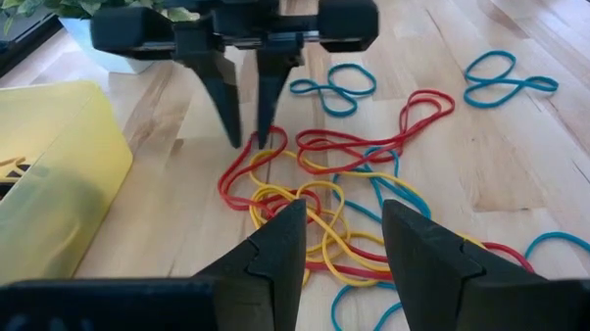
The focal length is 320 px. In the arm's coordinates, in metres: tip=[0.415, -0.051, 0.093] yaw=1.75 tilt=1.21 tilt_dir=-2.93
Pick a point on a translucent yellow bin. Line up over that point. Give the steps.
Translucent yellow bin: pixel (60, 200)
Where the gripper would land: (349, 312)
Gap right in the picture ~ -0.164 m
Gap up in the picture ~ 0.052 m
Picture right, in the arm's axes = (cos(yaw), sin(yaw)) = (cos(1.75), sin(1.75)) = (-0.178, 0.984)
Picture up, in the arm's axes = (-sin(yaw), cos(yaw)) = (-0.984, -0.178)
Move = gap right * picture right + gap up * picture up = -0.164 * (-0.178, 0.984) + 0.052 * (-0.984, -0.178) = (-0.022, -0.171) m
Target = tip + move = (0.415, -0.051) + (-0.022, -0.171) = (0.393, -0.222) m
Length of the move = sqrt((-0.022)**2 + (-0.171)**2) = 0.172 m
Already lined up (within 0.02 m)? 0.172 >= 0.02, so no
